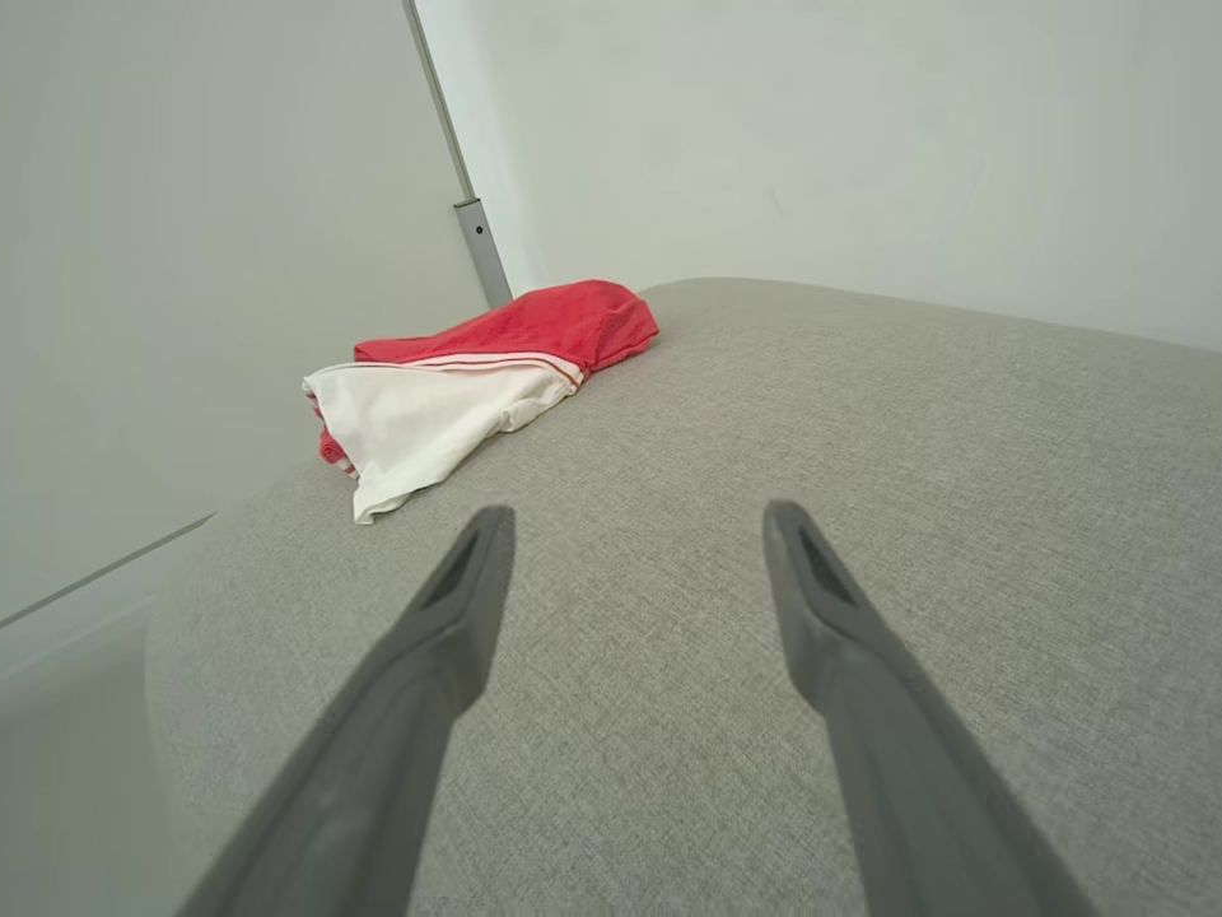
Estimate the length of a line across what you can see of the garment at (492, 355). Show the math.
Physical span ≈ 20.6 cm
Edges: (324, 459), (612, 283)
Span in the image = √((612 − 324)² + (459 − 283)²) = 338 px
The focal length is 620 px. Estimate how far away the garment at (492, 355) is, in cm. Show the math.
Depth = focal length × physical span ÷ span in the image = 620 × 20.6 ÷ 338 = 37.8 cm
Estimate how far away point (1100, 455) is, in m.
0.231
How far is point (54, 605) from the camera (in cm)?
85.6
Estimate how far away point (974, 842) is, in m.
0.059
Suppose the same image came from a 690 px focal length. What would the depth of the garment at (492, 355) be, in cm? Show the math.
Depth = focal length × physical span ÷ span in the image = 690 × 20.6 ÷ 338 = 42.1 cm
